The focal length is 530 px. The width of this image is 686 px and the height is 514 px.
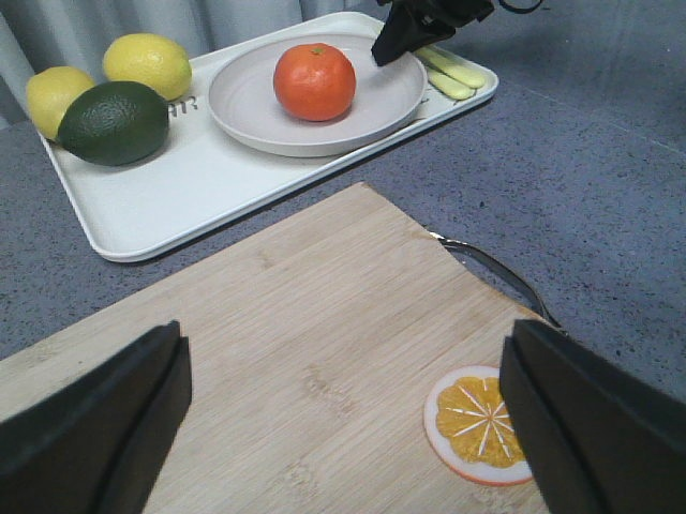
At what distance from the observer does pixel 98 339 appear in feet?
0.970

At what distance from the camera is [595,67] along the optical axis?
518mm

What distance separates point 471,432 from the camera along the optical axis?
0.238 meters

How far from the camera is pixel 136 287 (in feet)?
1.131

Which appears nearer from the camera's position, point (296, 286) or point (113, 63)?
point (296, 286)

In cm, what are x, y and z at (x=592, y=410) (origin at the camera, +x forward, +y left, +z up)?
(8.0, -3.7, -2.6)

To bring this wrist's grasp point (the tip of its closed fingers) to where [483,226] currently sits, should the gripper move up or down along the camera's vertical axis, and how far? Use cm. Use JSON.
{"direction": "up", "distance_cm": 3.9}

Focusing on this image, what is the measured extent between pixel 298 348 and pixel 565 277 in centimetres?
16.8

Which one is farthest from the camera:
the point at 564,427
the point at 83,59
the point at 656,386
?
the point at 83,59

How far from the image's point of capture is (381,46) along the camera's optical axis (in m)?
0.495

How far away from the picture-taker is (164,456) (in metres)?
0.103

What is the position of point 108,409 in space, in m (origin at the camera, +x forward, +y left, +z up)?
(0.081, 0.036, -0.027)

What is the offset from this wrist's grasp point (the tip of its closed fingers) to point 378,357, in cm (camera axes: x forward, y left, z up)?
(16.0, -1.9, -3.1)

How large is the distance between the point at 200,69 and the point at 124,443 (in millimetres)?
538

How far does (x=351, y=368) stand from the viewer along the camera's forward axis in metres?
0.272

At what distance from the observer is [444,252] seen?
0.327 metres

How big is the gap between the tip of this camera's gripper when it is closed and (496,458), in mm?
145

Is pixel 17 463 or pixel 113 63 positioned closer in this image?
pixel 17 463

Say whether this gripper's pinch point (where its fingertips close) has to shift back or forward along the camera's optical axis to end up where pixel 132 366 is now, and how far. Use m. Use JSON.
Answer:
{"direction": "back", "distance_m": 0.025}

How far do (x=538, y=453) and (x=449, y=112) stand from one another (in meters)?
0.388

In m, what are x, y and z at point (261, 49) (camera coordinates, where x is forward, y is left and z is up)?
(0.553, 0.086, 0.193)

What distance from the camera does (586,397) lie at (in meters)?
0.081

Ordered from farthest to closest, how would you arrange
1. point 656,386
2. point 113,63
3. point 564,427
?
1. point 113,63
2. point 656,386
3. point 564,427

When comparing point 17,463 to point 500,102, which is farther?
point 500,102

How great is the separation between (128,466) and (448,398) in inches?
7.46

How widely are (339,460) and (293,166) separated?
0.811ft

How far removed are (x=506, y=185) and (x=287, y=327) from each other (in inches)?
7.91
